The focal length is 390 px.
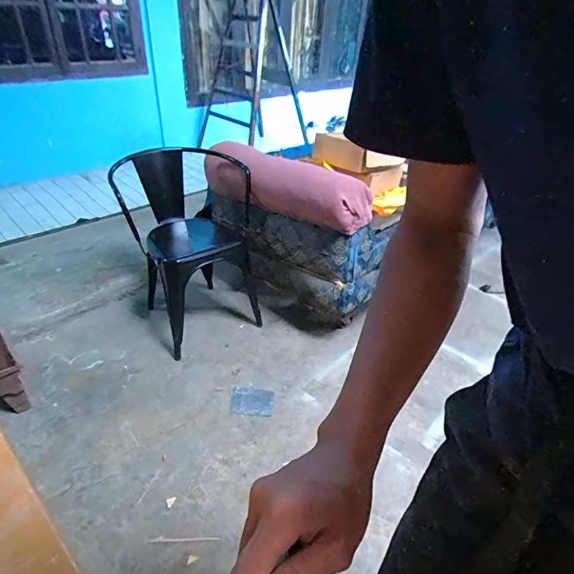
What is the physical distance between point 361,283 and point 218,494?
2.952 feet

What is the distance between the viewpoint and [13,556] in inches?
9.88

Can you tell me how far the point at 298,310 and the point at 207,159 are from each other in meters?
0.765

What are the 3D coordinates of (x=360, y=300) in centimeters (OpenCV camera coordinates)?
(28.9, 5.7, 154.5)

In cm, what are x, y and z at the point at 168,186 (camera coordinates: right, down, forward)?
(-49.7, -42.0, 162.8)

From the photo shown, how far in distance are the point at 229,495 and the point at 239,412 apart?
302mm

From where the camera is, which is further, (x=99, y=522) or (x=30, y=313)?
(x=30, y=313)

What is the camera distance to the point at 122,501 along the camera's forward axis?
1.029m

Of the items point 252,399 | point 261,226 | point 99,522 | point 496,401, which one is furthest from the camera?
point 261,226

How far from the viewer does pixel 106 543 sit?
3.035 feet

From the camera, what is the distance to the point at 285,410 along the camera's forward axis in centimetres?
135.0

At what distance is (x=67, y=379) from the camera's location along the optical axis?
138.9 cm

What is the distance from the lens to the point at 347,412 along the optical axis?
1.038ft

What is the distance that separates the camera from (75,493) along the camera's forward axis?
3.390ft

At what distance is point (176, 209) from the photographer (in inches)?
66.09

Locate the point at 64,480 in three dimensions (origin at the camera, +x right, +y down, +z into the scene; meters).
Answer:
(-0.655, 0.569, 1.066)

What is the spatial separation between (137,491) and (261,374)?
60.5 cm

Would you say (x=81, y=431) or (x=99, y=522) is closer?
(x=99, y=522)

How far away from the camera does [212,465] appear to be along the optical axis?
115.7 centimetres

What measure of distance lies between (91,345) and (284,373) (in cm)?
82.3

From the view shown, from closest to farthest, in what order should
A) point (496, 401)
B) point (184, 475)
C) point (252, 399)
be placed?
1. point (496, 401)
2. point (184, 475)
3. point (252, 399)

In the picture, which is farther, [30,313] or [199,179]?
[199,179]

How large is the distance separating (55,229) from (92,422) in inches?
65.36
